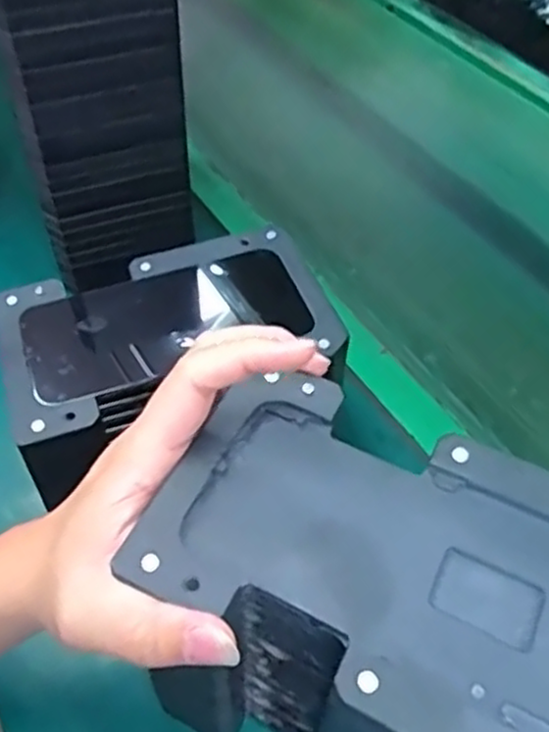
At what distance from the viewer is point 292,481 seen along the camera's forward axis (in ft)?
0.931

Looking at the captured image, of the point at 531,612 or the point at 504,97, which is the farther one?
the point at 504,97

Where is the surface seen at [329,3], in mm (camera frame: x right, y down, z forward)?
(76, -503, 995)

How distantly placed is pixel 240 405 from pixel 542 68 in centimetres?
71.3

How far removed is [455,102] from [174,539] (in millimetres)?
804

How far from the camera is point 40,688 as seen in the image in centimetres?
40.7

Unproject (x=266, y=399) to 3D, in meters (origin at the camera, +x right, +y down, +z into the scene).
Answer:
(-0.004, 0.013, 0.301)

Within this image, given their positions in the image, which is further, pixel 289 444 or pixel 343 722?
pixel 289 444

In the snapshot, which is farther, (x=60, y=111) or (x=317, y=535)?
(x=60, y=111)

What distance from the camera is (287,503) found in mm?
277

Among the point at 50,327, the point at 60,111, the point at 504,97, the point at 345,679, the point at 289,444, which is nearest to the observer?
the point at 345,679

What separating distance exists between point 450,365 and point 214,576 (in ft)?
1.212

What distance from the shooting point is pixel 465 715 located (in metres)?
0.230

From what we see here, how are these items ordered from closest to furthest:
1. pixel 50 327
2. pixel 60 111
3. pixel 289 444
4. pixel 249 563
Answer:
1. pixel 249 563
2. pixel 289 444
3. pixel 50 327
4. pixel 60 111

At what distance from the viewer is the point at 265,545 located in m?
0.266

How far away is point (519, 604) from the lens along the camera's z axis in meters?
0.258

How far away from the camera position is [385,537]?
0.889 feet

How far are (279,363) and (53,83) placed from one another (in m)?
0.288

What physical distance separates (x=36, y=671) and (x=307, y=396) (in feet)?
0.801

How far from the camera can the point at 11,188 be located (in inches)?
25.60

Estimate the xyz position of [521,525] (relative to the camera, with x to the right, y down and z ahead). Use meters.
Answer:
(0.090, 0.058, 0.274)

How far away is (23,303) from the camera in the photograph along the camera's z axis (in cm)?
42.1

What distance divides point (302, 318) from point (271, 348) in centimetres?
15.3
